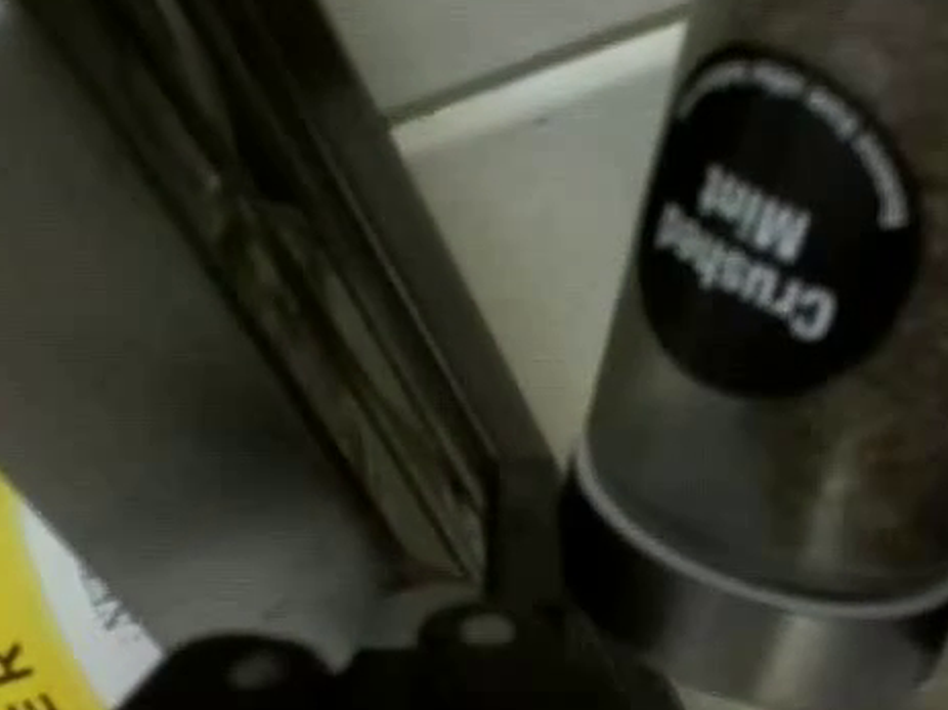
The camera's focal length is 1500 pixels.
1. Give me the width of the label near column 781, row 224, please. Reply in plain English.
It's about 25 mm across.
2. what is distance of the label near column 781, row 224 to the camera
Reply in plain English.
The depth is 129 mm.
